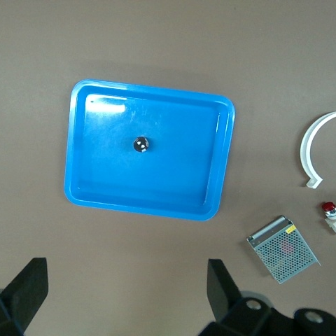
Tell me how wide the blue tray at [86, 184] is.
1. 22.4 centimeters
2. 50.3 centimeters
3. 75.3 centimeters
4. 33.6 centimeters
4
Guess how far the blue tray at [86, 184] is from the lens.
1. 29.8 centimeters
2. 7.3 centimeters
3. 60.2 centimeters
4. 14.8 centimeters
3
